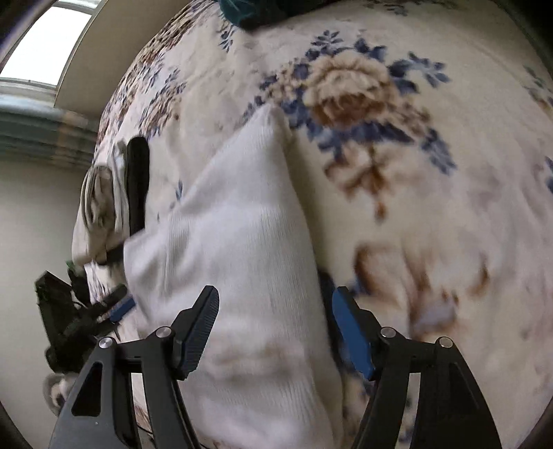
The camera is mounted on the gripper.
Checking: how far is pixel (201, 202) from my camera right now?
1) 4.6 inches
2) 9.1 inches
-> 2) 9.1 inches
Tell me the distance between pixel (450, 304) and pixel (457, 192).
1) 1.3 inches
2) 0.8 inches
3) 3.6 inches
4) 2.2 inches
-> 3) 3.6 inches
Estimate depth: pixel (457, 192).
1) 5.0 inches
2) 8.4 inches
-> 1) 5.0 inches
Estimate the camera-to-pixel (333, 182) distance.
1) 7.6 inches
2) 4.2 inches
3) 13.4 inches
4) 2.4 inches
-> 1) 7.6 inches
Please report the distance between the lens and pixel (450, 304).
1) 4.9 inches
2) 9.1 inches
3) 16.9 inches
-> 1) 4.9 inches
